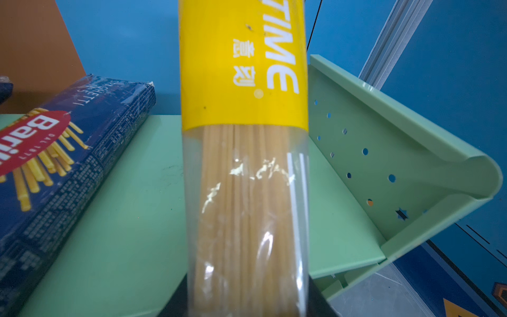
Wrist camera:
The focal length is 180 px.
Relative to the yellow pack at (x=243, y=69), is the dark blue Barilla pack at (x=69, y=164) closer to or farther from the camera? Farther.
Compared with the yellow pack at (x=243, y=69), is the dark blue Barilla pack at (x=69, y=164) further right or left in the photo? Left.
With respect to the dark blue Barilla pack at (x=69, y=164), does the yellow pack at (x=243, y=69) appear down or up in the frame? Up.
